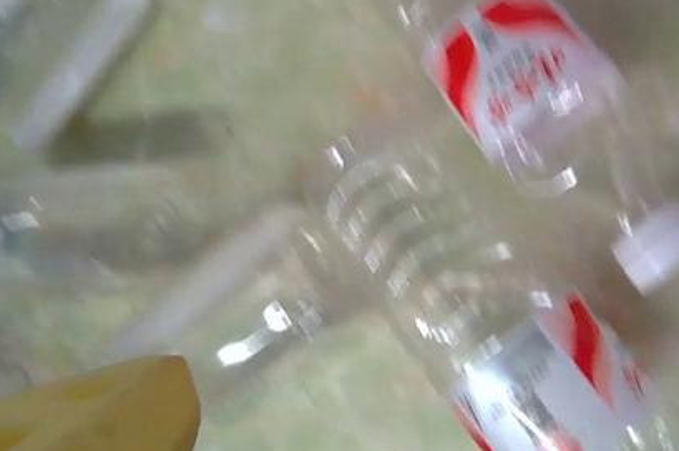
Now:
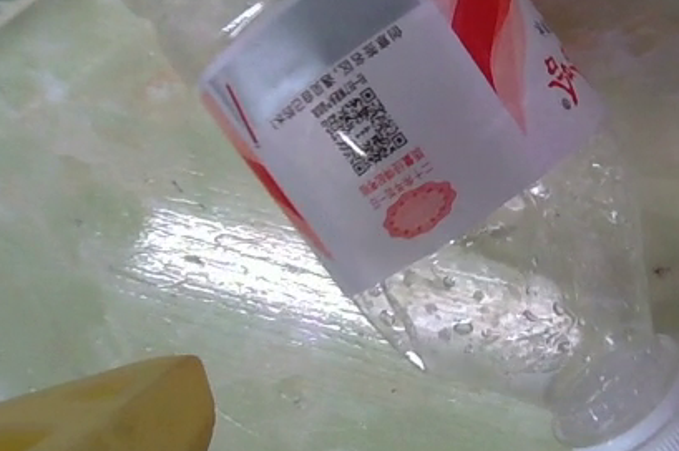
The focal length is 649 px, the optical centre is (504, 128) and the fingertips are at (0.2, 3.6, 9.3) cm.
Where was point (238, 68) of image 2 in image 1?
[468, 386]
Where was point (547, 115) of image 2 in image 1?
[626, 402]
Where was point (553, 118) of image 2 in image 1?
[630, 403]
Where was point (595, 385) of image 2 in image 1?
out of view
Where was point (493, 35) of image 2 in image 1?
[594, 361]
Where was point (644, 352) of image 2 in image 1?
out of view
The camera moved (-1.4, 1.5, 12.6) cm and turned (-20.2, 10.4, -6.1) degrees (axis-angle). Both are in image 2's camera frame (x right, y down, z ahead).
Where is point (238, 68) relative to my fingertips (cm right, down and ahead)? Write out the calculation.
Same point in image 1: (468, 386)
Lens distortion: small
With the camera's turn undone = (468, 386) rotated by (20.2, -10.4, 6.1) degrees = (339, 137)
Disparity in x = 339 - 238 = 101 px
Pixels from centre = 339 - 504 = -165 px
Depth = (focal length * move right - pixels from centre * move ahead) / disparity = (649 * (-1.4) - (-165) * 12.6) / 101 = (-908.6 - (-2079)) / 101 = 1170.4 / 101 = 11.6 cm
Right of the camera = (x - centre x) * depth / focal length = (238 - 504) * 11.6 / 649 = -4.8 cm
Down from the camera = (y - centre y) * depth / focal length = (68 - 128) * 11.6 / 649 = -1.1 cm
From the fingertips = (right, down, depth) - fingertips = (-4.8, -1.1, 11.6) - (0.2, 3.6, 9.3) = (-5.0, -4.7, 2.3) cm
Between the fingers? no
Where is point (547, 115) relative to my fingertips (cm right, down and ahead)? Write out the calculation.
Same point in image 1: (626, 402)
Lens distortion: small
With the camera's turn undone = (626, 402) rotated by (20.2, -10.4, 6.1) degrees = (486, 161)
Disparity in x = 486 - 547 = -61 px
Pixels from centre = 486 - 504 = -18 px
Depth = (focal length * move right - pixels from centre * move ahead) / disparity = (649 * (-1.4) - (-18) * 12.6) / (-61) = (-908.6 - (-226.8)) / (-61) = -681.8 / (-61) = 11.2 cm
Right of the camera = (x - centre x) * depth / focal length = (547 - 504) * 11.2 / 649 = 0.7 cm
Down from the camera = (y - centre y) * depth / focal length = (115 - 128) * 11.2 / 649 = -0.2 cm
From the fingertips = (right, down, depth) - fingertips = (0.7, -0.2, 11.2) - (0.2, 3.6, 9.3) = (0.5, -3.8, 1.9) cm
Between the fingers? no
